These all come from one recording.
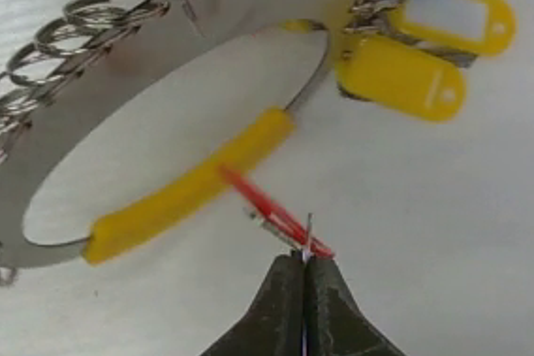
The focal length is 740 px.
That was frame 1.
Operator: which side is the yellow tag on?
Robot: Right.
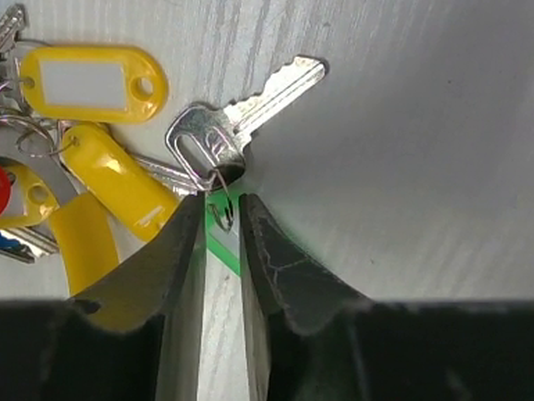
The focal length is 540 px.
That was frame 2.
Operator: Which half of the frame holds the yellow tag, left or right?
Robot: Left.
